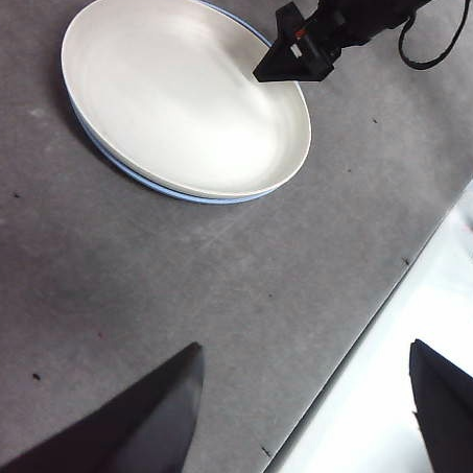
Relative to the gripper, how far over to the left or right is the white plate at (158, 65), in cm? left by 13.1 cm
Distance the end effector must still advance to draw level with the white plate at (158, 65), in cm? 33.3 cm
